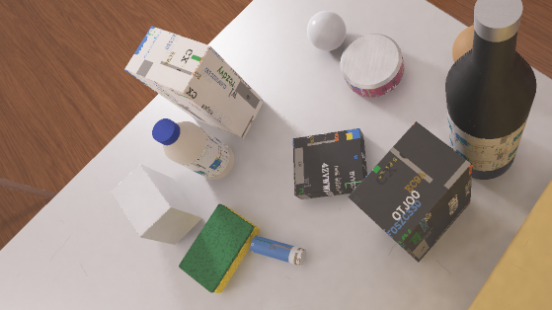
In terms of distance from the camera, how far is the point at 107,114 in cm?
202.7

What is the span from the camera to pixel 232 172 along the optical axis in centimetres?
66.7

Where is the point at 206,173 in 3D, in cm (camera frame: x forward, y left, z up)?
(64.3, 9.2, -2.4)

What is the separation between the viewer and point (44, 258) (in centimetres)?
74.2

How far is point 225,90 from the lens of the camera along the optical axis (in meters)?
0.60

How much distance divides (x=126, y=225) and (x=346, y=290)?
1.111 feet

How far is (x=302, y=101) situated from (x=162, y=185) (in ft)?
0.73

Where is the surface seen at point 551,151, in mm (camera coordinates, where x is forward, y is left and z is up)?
(514, -327, 3)

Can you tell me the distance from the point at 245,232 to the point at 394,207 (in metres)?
0.25

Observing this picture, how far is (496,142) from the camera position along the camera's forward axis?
0.41 m

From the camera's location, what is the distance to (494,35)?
0.931ft

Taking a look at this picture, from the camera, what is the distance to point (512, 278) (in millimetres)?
226

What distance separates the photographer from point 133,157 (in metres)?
0.74
